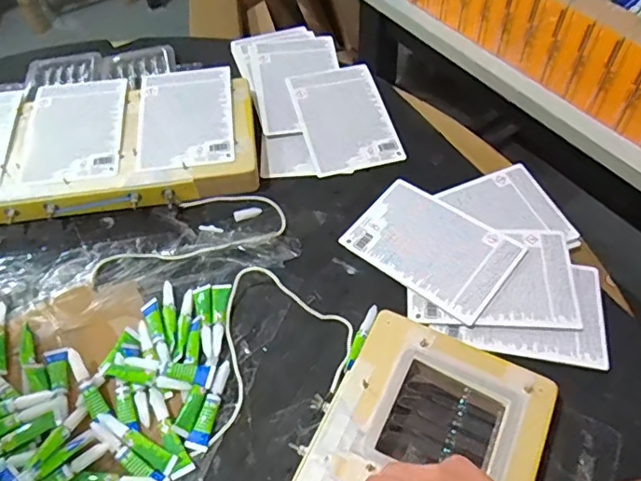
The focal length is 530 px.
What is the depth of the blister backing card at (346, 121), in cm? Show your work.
Endpoints: (329, 70), (361, 169)
Physical size ≈ 13.6 cm
Size in pixels = √((361 - 329)² + (169 - 70)²) = 104 px
Depth = focal length × physical size / size in pixels = 530 × 13.6 / 104 = 69.3 cm
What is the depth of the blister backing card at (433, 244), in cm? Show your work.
Endpoints: (371, 205), (499, 289)
Physical size ≈ 16.7 cm
Size in pixels = √((499 - 371)² + (289 - 205)²) = 153 px
Depth = focal length × physical size / size in pixels = 530 × 16.7 / 153 = 57.8 cm
